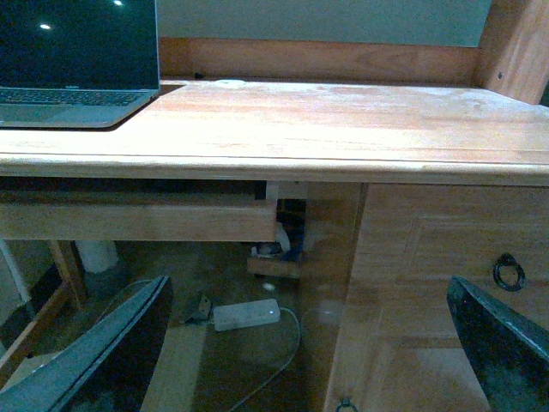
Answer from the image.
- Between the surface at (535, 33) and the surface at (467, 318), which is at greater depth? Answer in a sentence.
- The surface at (535, 33) sits farther back.
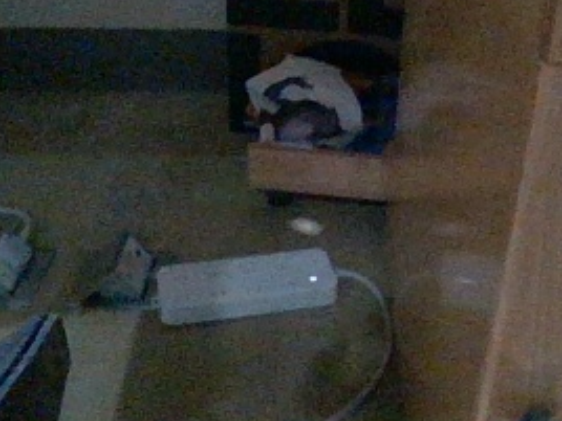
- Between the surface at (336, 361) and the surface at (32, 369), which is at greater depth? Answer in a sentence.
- The surface at (336, 361) sits farther back.
